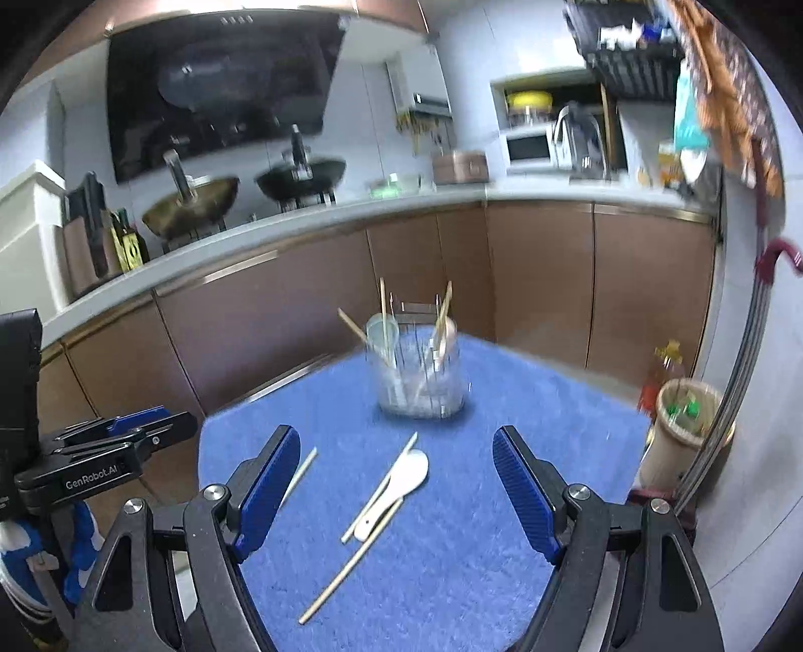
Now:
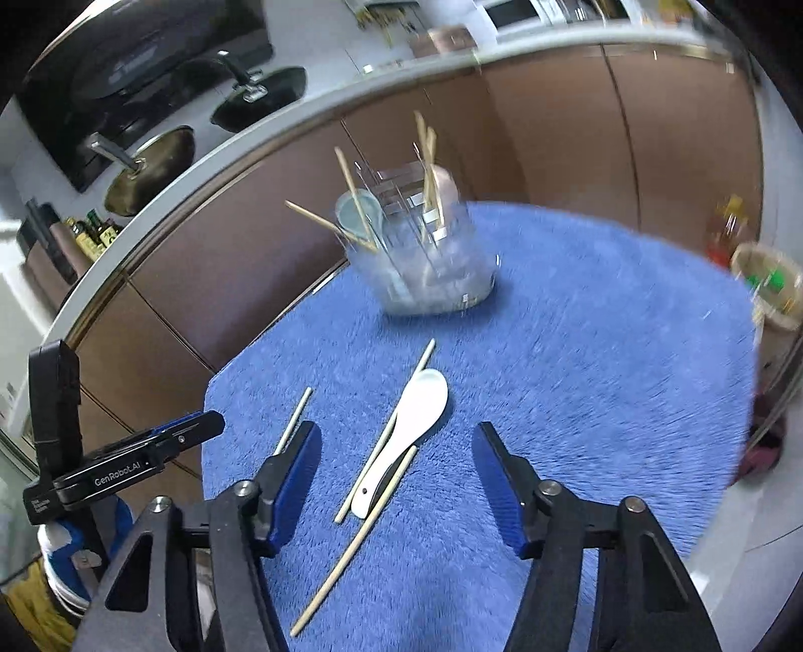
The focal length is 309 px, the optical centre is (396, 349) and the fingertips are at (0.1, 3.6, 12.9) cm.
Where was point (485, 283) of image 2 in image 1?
[457, 401]
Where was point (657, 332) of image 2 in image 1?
[569, 447]
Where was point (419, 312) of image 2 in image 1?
[407, 413]
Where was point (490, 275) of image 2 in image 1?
[461, 396]
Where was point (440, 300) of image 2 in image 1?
[426, 408]
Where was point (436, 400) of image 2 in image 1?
[420, 469]
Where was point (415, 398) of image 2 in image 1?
[405, 467]
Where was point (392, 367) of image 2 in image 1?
[385, 447]
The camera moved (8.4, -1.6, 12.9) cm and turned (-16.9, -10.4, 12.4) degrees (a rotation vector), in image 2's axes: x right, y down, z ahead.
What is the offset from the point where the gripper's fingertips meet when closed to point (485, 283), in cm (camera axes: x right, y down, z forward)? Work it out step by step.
Same point in image 1: (457, 401)
Lens distortion: small
Without the rotation = (457, 401) rotated by (16.9, 10.4, -12.4) degrees = (518, 288)
Shift in x = 518 - 485 = 33 px
Pixels from centre = 518 - 396 = 122 px
Depth = (focal length * move right - pixels from centre * move ahead) / shift = (309 * 8.4 - 122 * 12.9) / 33 = (2595.6 - 1573.8) / 33 = 1021.8 / 33 = 31.0 cm
Right of the camera: about 9.3 cm
Down from the camera: about -7.0 cm
Offset = (right, down, depth) - fingertips = (9.3, -7.0, 31.0) - (0.1, 3.6, 12.9) = (9.2, -10.6, 18.1) cm
Is that point where the fingertips would close? no
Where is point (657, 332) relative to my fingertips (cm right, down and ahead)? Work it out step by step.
Same point in image 1: (569, 447)
Lens distortion: too large to triangulate
Depth: about 19.5 cm
Right of the camera: about 22.5 cm
Down from the camera: about -1.4 cm
Offset = (right, down, depth) - fingertips = (22.5, -1.4, 19.5) - (0.1, 3.6, 12.9) = (22.4, -5.0, 6.6) cm
Is that point where the fingertips would close? no
